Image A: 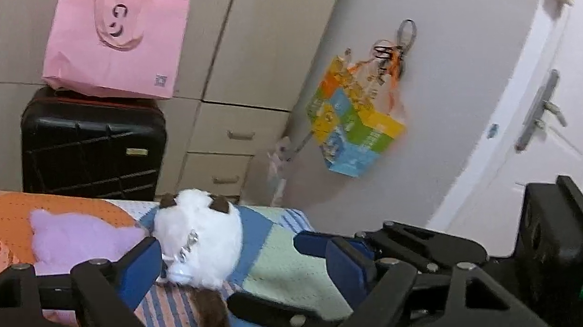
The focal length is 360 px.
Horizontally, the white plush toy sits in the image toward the left.
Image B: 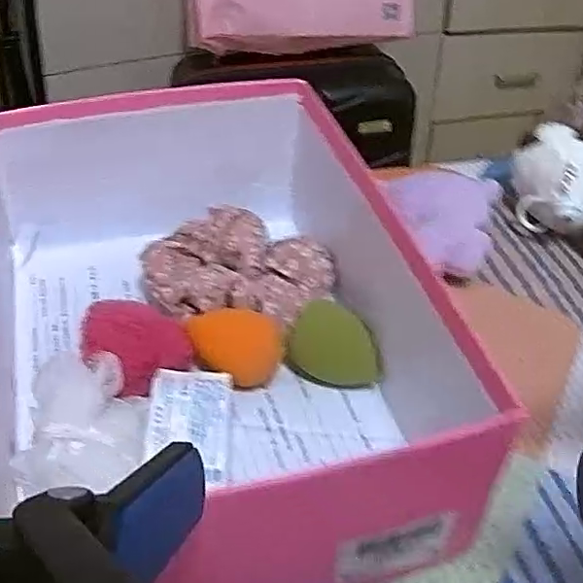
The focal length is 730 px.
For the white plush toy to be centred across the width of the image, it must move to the left.
